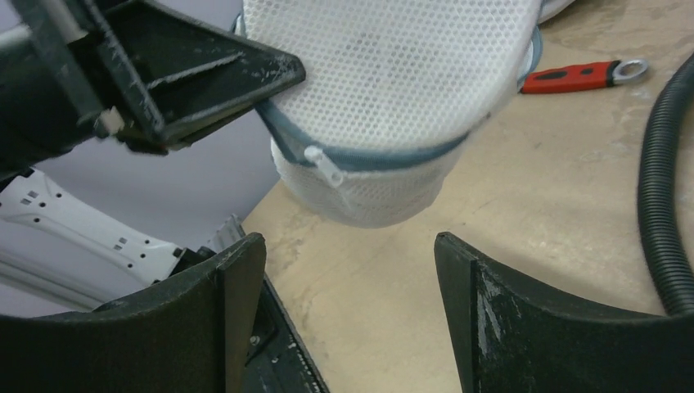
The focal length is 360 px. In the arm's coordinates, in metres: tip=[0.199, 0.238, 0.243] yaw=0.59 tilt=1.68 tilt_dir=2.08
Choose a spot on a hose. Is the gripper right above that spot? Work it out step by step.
Hose: at (661, 241)
Spot straight below the gripper: (533, 392)
Error right in the image ≈ 0.131 m
Error up in the image ≈ 0.075 m
Image right, in the arm's axes = (cos(yaw), sin(yaw)) = (cos(0.59), sin(0.59)) = (0.831, 0.556)
Image up, in the arm's axes = (-sin(yaw), cos(yaw)) = (-0.556, 0.831)
Move = error right * image right + error up * image up = 0.131 * (0.831, 0.556) + 0.075 * (-0.556, 0.831) = (0.067, 0.135) m
Target = tip + move = (0.199, 0.238) + (0.067, 0.135) = (0.266, 0.373) m
Distance to move = sqrt(0.067^2 + 0.135^2) = 0.151 m
Lined up (within 0.02 m)? 0.151 >= 0.02, so no
